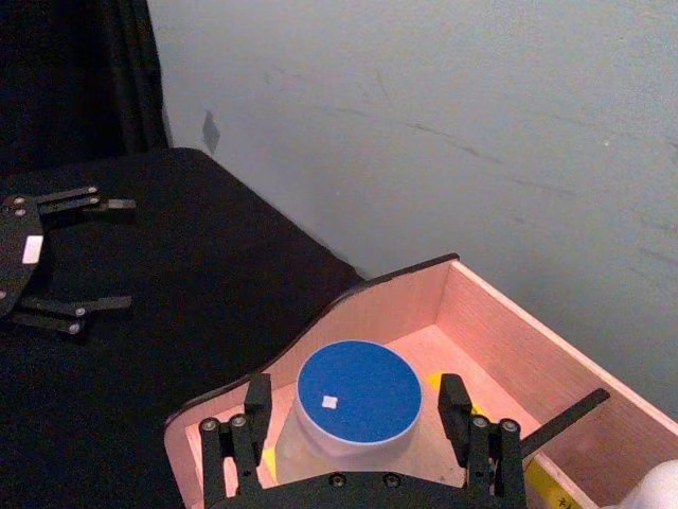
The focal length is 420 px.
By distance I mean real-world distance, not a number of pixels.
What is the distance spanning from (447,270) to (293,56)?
31.0 centimetres

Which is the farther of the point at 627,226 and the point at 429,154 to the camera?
the point at 429,154

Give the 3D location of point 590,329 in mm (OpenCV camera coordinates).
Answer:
(172, 50, 280)

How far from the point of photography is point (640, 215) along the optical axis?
0.23 meters

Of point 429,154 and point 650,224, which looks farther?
point 429,154

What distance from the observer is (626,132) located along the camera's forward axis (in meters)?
0.23

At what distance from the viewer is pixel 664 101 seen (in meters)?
0.21

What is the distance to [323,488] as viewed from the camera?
10.1cm

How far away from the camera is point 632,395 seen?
183 mm

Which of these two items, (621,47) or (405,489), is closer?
(405,489)

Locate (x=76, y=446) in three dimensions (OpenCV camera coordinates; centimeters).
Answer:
(-18.2, 13.5, 28.9)

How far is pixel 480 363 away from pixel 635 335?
0.10m

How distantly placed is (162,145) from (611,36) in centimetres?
83.2

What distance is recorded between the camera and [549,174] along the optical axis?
26.8 cm

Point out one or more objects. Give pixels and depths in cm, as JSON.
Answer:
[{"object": "lid", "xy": [358, 389], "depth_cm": 14.4}]

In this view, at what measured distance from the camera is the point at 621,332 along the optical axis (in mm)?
263

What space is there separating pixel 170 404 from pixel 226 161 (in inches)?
17.88

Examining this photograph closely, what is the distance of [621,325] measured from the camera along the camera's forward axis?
26.2cm
